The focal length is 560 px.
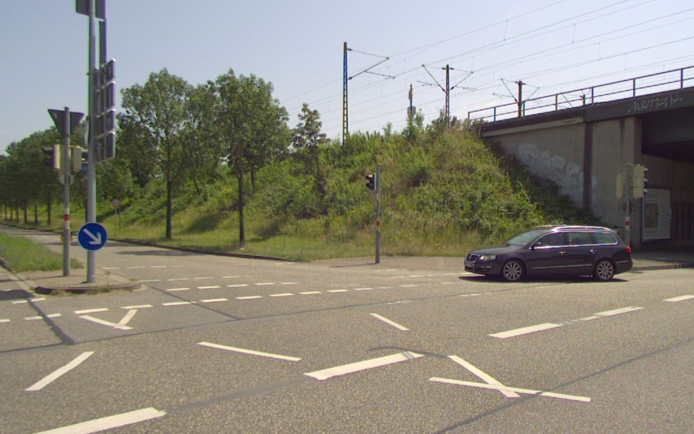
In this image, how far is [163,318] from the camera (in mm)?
8253

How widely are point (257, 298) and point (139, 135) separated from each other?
3037 centimetres

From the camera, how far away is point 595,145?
27.7m

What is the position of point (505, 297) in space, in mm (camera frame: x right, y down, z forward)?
(3155, 1534, 11037)

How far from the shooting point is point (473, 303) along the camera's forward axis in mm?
10014

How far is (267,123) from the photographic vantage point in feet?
93.6

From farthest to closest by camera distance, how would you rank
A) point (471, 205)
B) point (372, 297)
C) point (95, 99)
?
1. point (471, 205)
2. point (95, 99)
3. point (372, 297)

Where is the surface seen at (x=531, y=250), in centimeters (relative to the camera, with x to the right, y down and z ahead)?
(496, 86, 1494)

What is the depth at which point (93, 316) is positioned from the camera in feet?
28.1

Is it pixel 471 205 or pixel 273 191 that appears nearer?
pixel 471 205

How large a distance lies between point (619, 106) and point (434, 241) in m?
11.4

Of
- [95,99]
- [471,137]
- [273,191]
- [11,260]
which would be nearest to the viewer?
[95,99]

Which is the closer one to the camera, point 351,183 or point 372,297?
point 372,297

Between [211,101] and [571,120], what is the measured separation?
17.9 metres

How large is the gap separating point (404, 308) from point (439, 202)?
1811cm

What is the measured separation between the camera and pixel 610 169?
27.1 meters

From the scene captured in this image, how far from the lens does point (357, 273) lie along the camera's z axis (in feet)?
52.8

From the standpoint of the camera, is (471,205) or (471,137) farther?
(471,137)

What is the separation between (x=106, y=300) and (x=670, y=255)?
70.1ft

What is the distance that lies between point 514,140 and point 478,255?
60.4 ft

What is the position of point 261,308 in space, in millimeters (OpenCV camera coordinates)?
(-1398, 1443, 9193)

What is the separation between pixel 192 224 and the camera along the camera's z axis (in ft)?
156

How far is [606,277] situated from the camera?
15285 millimetres
